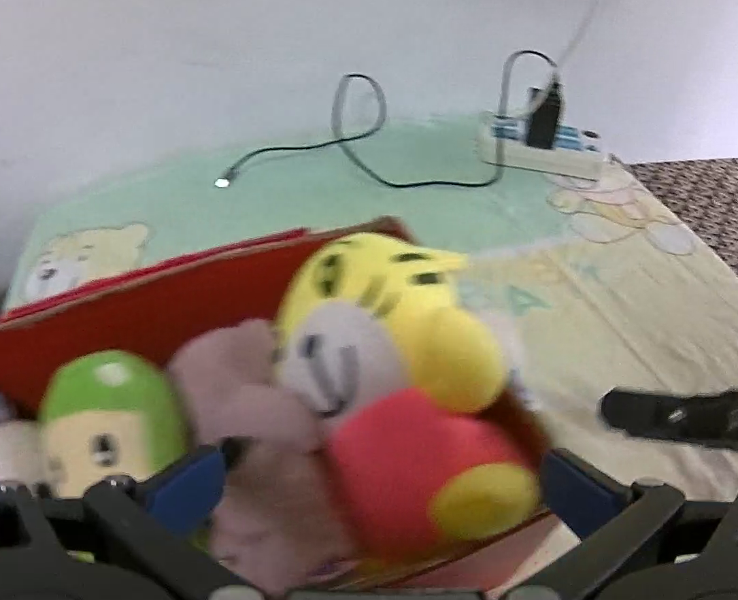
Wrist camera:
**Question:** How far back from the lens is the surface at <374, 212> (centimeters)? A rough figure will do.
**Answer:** Roughly 53 cm

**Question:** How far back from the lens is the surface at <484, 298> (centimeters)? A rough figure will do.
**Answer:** Roughly 44 cm

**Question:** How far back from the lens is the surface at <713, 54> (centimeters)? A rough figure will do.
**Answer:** Roughly 75 cm

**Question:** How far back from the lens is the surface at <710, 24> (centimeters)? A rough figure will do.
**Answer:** Roughly 70 cm

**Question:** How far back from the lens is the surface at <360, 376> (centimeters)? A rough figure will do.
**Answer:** Roughly 22 cm

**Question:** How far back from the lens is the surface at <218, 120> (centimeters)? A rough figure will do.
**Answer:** Roughly 60 cm

